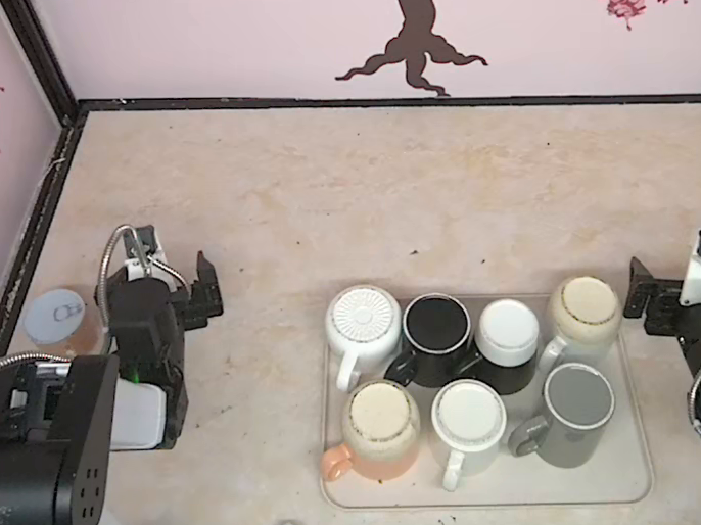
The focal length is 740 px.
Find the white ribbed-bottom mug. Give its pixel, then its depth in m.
(364, 324), 0.879 m
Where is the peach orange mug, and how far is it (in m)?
(382, 418), 0.801 m
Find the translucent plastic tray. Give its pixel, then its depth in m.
(618, 471), 0.855 m
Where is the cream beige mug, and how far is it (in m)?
(583, 309), 0.889 m
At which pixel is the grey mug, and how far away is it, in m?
(579, 400), 0.792 m
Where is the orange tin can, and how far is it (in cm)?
(66, 321), 91.8 cm
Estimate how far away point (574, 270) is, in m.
1.03
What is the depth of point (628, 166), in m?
1.16
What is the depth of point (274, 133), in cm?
119.8
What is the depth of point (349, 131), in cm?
120.0
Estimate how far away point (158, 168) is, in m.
1.15
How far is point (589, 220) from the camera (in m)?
1.09
